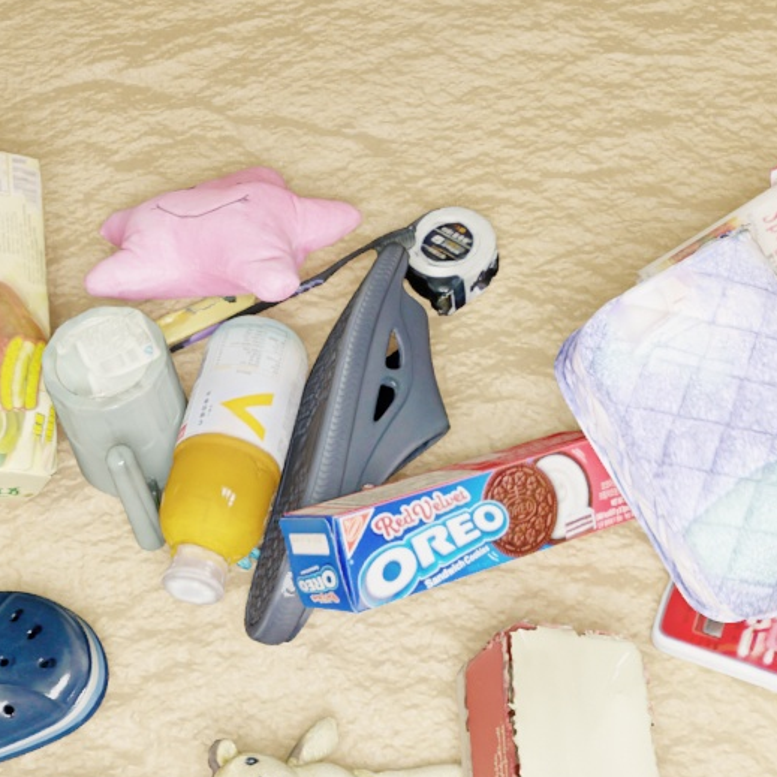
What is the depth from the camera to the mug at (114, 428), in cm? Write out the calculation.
Edge pixels: (69, 319), (160, 548)
Physical span across the view ≈ 15.5 cm
Span in pixels = √((160 - 69)² + (548 - 319)²) = 246 px
Focal length ≈ 1370 px
Distance = focal length × physical span / span in pixels = 1370 × 15.5 / 246 = 86.3 cm
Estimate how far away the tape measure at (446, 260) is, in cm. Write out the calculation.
Edge pixels: (450, 207), (450, 314)
Physical span across the view ≈ 7.4 cm
Span in pixels = 314 - 207 = 107 px
Distance = focal length × physical span / span in pixels = 1370 × 7.4 / 107 = 94.7 cm
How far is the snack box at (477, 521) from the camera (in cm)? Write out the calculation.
Edge pixels: (291, 575), (612, 476)
Physical span across the view ≈ 18.8 cm
Span in pixels = √((612 - 291)² + (575 - 476)²) = 336 px
Distance = focal length × physical span / span in pixels = 1370 × 18.8 / 336 = 76.7 cm
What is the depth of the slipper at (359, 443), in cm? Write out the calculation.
Edge pixels: (426, 310), (245, 629)
Physical span across the view ≈ 22.4 cm
Span in pixels = √((426 - 245)² + (629 - 310)²) = 367 px
Distance = focal length × physical span / span in pixels = 1370 × 22.4 / 367 = 83.6 cm
